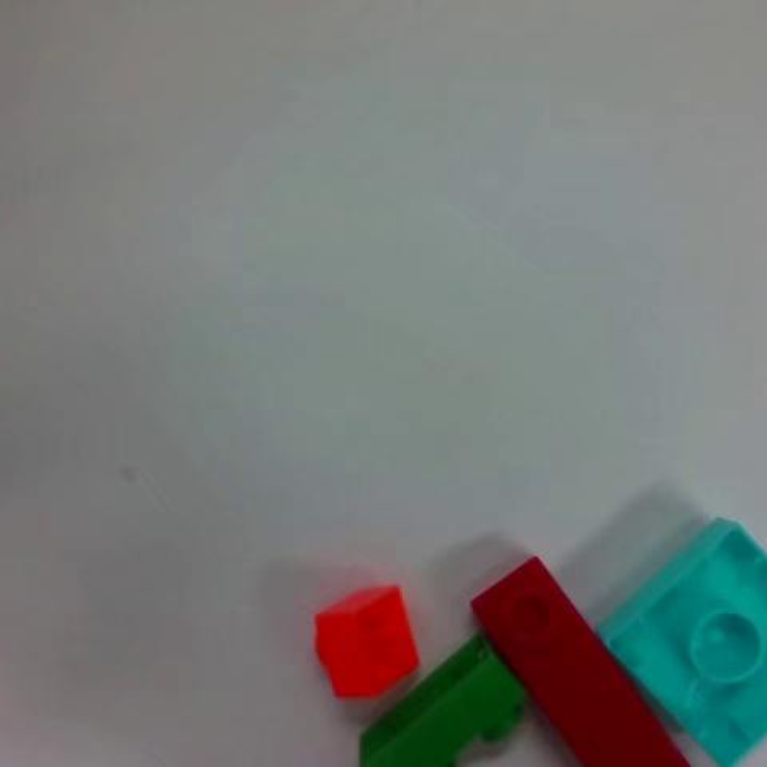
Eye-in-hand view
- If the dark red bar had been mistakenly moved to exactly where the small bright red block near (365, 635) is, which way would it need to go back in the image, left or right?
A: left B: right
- B: right
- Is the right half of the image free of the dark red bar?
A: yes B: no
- B: no
